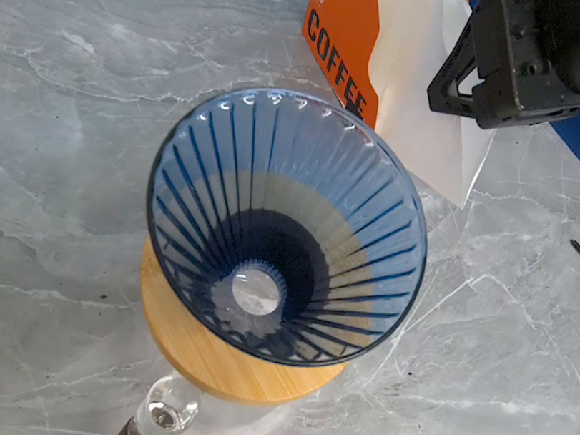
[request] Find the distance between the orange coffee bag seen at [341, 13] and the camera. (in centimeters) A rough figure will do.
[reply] 39 centimeters
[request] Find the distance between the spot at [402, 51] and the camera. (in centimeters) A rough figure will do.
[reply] 36 centimeters
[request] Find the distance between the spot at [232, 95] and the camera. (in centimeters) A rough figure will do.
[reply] 18 centimeters
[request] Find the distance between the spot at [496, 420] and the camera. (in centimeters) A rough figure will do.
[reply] 34 centimeters
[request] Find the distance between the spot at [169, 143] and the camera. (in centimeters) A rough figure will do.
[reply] 16 centimeters
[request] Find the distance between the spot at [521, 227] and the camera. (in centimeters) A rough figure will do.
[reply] 43 centimeters
